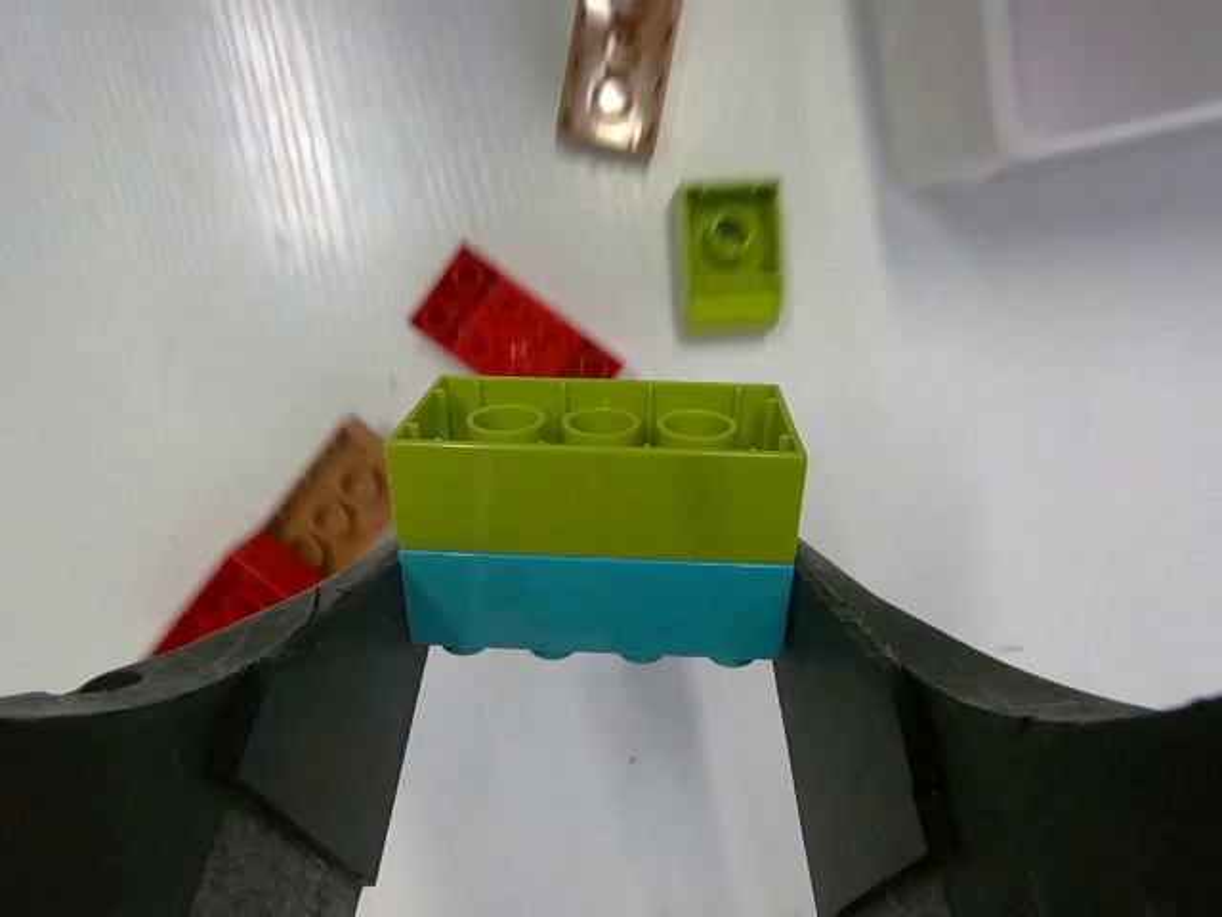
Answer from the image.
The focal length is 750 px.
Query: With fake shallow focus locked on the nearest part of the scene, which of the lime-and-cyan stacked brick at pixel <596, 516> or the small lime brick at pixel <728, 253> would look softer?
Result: the small lime brick
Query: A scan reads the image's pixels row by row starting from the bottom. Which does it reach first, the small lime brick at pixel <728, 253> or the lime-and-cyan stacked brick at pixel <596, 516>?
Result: the lime-and-cyan stacked brick
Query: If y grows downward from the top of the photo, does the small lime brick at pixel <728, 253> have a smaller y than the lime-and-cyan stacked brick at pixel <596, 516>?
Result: yes
